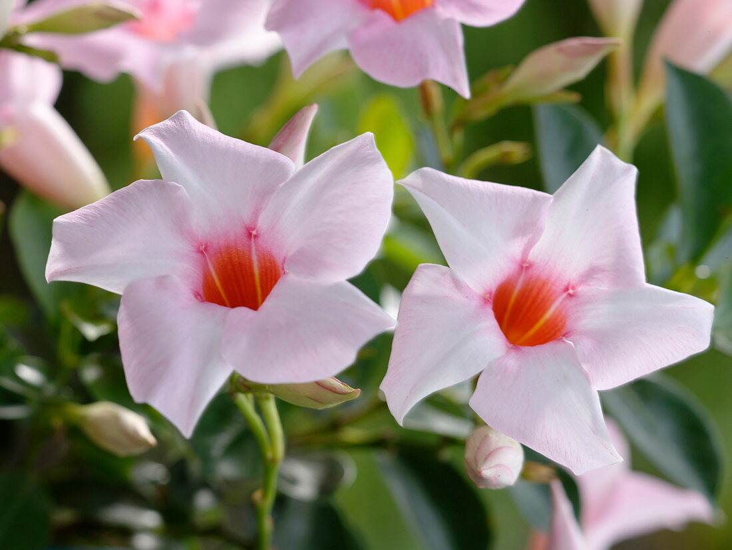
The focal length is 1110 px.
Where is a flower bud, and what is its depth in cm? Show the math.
Pixel: (310, 391)
Edges: (243, 384), (359, 395)
Size in the image = √((359 − 243)² + (395 − 384)²) = 117 px
Actual size ≈ 2.5 cm
Depth = focal length × actual size ÷ size in the image = 1110 × 2.5 ÷ 117 = 23.7 cm
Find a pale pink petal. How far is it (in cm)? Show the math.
Pixel: (302, 331)
Edges: (223, 351), (382, 310)
Size in the image = √((382 − 223)² + (351 − 310)²) = 164 px
Actual size ≈ 3.2 cm
Depth = focal length × actual size ÷ size in the image = 1110 × 3.2 ÷ 164 = 21.7 cm
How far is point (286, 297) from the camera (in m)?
0.227
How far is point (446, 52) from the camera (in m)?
0.259
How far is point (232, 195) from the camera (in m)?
0.242
